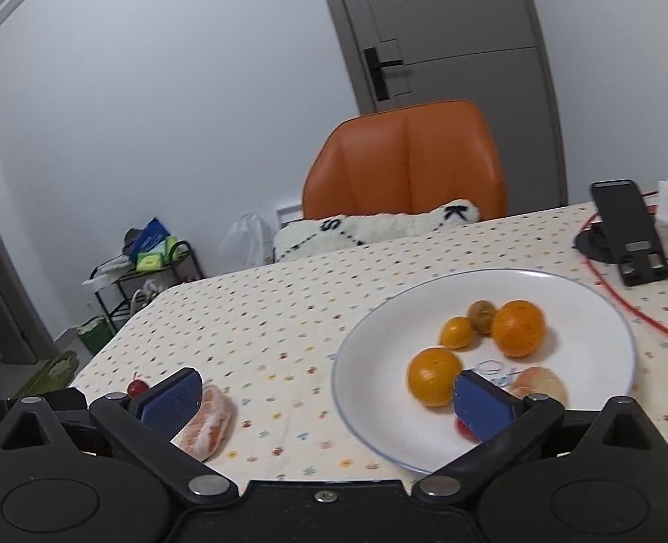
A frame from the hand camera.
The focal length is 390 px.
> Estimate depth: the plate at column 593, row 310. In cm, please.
Around 24.2 centimeters
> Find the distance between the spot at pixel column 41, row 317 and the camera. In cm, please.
Around 221.8 centimeters
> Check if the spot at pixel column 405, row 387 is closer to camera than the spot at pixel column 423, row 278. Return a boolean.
True
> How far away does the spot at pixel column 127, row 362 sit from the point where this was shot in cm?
Around 43.1 centimeters
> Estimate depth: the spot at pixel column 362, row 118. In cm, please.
Around 89.6 centimeters
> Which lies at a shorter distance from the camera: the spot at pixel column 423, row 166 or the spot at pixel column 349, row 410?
The spot at pixel column 349, row 410
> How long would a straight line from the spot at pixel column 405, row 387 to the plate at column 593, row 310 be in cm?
Around 15.3 centimeters
